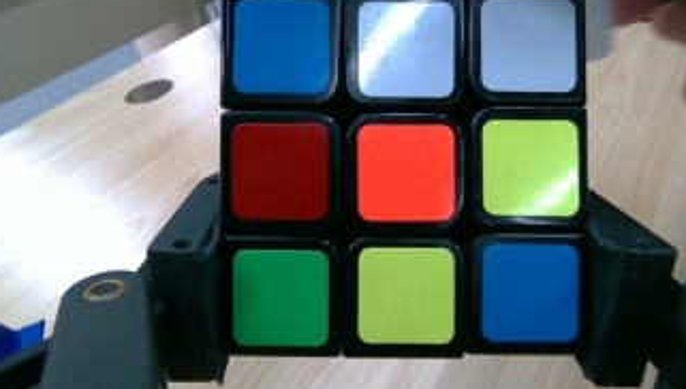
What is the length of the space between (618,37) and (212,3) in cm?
176.8

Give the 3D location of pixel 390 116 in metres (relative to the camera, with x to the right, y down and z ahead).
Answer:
(0.008, -0.013, 0.080)

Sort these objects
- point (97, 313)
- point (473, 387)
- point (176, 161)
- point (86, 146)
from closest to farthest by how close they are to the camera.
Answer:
point (97, 313) → point (473, 387) → point (176, 161) → point (86, 146)

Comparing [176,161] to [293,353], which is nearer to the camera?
[293,353]

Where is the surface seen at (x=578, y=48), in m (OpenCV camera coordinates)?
(0.040, -0.025, 0.079)

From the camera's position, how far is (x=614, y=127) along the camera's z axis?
0.985 ft

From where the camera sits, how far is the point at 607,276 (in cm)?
7.4

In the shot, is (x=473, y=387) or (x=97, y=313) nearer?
(x=97, y=313)

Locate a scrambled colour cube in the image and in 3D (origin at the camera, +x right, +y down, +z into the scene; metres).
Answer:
(404,169), at (0.011, -0.004, 0.080)

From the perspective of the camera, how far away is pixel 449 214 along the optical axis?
8.0 centimetres

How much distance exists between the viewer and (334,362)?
0.202 m

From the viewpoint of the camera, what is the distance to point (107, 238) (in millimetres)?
293

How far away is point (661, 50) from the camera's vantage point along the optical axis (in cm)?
36.6

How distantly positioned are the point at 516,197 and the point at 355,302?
33 mm

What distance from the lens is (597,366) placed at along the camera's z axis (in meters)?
0.077

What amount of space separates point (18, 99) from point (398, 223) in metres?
1.677

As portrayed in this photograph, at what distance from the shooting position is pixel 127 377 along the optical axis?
0.176 feet

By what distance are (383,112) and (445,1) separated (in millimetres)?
21
